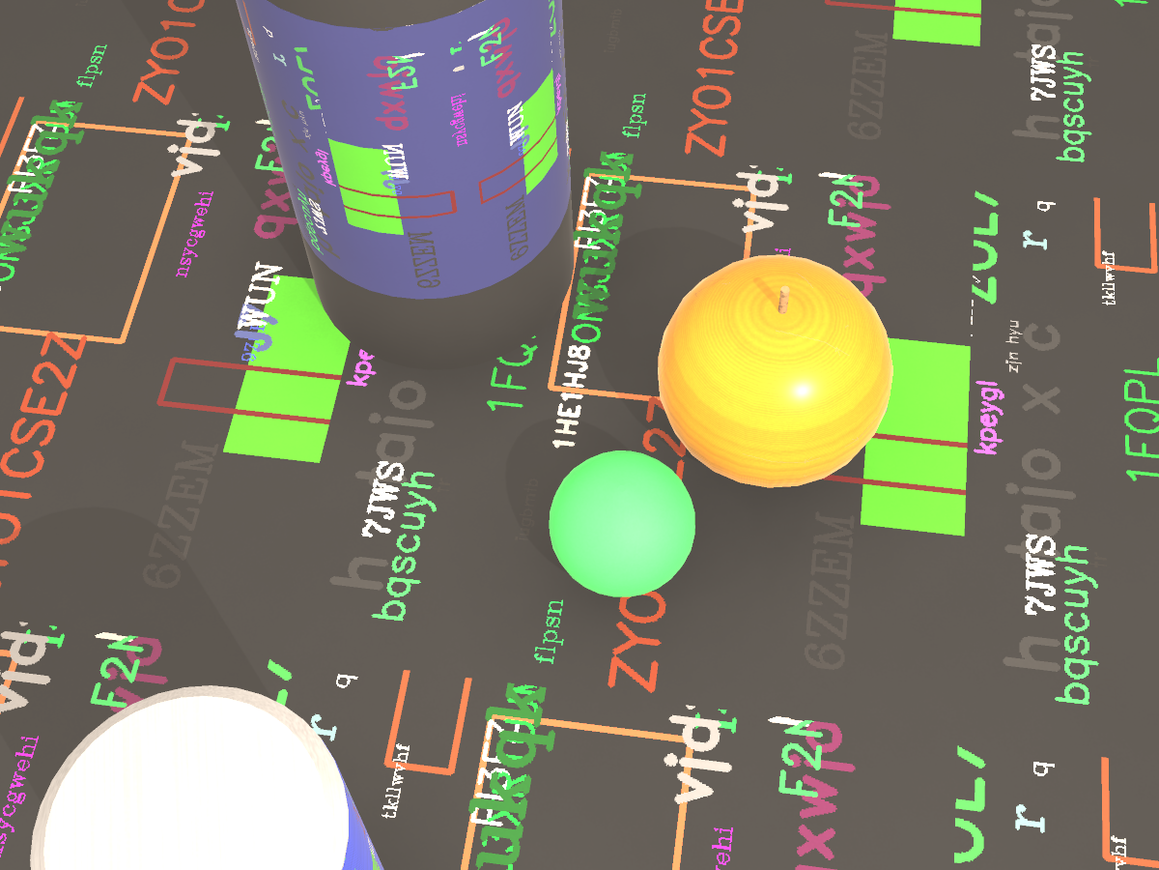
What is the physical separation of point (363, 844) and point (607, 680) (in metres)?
0.133

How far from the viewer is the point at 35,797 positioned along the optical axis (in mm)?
477

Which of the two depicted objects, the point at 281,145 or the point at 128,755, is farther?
the point at 281,145

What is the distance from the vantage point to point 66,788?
0.351m

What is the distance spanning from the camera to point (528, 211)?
1.631 feet

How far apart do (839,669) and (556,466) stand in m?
0.108

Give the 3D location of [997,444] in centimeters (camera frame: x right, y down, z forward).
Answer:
(13.1, 0.3, 52.6)

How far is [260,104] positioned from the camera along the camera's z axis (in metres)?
0.606

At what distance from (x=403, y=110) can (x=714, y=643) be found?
0.178 meters

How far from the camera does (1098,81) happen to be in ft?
1.970

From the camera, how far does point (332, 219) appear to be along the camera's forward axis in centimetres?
49.0

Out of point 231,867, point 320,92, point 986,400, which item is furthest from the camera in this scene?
point 986,400

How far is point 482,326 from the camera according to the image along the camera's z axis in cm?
53.0

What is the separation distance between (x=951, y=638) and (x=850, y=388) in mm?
82

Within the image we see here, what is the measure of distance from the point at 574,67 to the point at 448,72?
0.188 m

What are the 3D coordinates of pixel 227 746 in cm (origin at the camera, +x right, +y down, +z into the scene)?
(-7.4, 6.6, 35.4)

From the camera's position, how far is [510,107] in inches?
17.91

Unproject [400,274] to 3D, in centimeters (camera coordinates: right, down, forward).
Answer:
(-5.3, -4.8, 50.1)

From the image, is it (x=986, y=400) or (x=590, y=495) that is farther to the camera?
(x=986, y=400)

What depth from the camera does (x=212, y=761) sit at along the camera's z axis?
1.157 feet

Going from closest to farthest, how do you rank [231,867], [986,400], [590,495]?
[231,867], [590,495], [986,400]

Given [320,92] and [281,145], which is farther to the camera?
[281,145]

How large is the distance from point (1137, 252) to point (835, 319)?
145 mm
